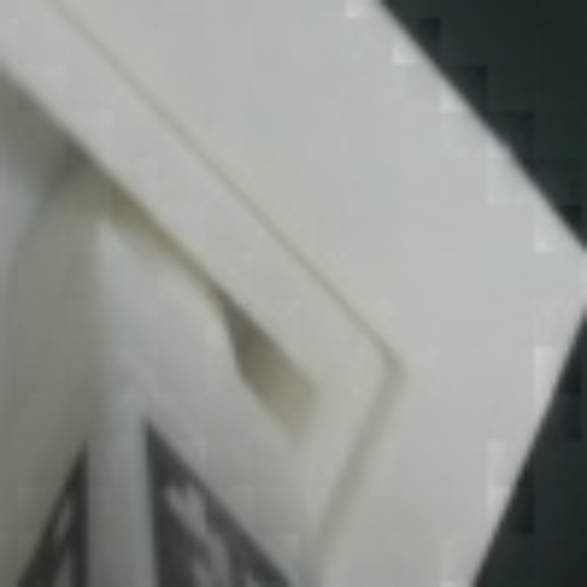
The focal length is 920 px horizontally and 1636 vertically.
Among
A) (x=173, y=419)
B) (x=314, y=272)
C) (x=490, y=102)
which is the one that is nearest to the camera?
(x=173, y=419)

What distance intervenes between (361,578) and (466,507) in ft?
0.050

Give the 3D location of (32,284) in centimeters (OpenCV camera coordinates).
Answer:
(-3.6, -0.1, 12.6)

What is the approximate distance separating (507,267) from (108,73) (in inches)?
2.11

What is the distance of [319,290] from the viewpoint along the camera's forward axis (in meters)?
0.118

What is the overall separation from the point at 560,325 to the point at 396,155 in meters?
0.028

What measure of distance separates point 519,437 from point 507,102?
0.035 m

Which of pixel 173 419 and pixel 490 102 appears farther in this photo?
pixel 490 102

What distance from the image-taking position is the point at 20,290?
0.130 m

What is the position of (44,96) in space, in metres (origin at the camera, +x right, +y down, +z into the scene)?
(-0.029, -0.013, 0.104)

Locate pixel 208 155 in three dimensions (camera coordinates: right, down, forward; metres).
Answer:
(-0.010, -0.009, 0.110)

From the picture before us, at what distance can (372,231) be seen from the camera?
0.117 meters

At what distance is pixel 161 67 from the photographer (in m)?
0.106

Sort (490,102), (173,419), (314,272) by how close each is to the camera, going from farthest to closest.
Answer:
(490,102), (314,272), (173,419)

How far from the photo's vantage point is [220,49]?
10.7 centimetres

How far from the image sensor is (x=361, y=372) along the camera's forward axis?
0.400 feet

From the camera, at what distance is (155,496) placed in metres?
0.076

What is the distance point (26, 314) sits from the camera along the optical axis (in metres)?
0.123

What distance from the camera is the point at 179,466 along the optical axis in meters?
0.081

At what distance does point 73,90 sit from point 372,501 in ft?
0.167

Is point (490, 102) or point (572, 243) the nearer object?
point (572, 243)

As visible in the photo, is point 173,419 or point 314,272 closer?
point 173,419
